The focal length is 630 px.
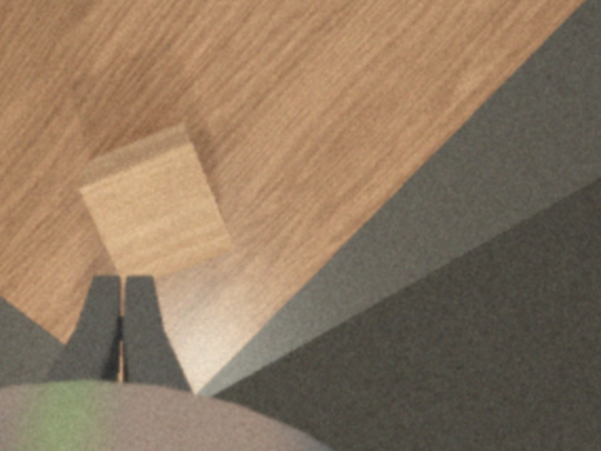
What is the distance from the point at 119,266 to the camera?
0.835ft

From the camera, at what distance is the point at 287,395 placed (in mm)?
1198

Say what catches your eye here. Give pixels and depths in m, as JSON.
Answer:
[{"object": "block", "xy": [154, 205], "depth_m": 0.249}]

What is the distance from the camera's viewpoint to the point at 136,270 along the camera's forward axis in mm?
257

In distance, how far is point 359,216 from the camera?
32.5cm

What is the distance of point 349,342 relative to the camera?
1189 mm
